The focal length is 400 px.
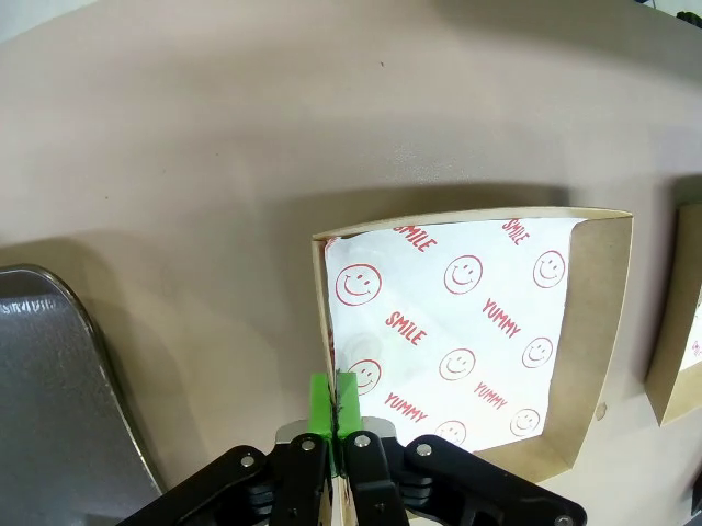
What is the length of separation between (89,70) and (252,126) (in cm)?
7.8

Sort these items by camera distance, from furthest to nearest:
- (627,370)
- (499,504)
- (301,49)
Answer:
1. (627,370)
2. (301,49)
3. (499,504)

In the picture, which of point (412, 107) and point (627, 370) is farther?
point (627, 370)

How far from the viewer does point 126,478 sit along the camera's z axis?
0.179 metres

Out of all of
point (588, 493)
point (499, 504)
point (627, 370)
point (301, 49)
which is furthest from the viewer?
point (588, 493)

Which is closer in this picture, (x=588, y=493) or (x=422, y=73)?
(x=422, y=73)

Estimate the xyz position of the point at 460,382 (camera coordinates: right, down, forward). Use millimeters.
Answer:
(55, 54, 180)

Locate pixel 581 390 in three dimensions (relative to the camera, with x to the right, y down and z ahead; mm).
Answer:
(120, 60, 170)

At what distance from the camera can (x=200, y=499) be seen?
0.075 m

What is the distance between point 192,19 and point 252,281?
111mm

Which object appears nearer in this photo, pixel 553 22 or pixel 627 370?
pixel 553 22

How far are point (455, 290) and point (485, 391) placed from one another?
6.1 centimetres

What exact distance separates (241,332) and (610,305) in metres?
0.165

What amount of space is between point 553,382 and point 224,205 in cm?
18.5

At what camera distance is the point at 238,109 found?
13.9 centimetres

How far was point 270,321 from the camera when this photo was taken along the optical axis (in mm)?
166

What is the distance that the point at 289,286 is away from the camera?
0.163 meters

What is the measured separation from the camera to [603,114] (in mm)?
153

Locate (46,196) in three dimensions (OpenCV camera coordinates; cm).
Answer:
(-13.1, -3.3, 13.8)

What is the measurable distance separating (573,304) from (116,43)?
235mm

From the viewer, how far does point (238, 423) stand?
181mm

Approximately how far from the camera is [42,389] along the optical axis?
0.524 feet

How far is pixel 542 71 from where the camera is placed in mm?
145
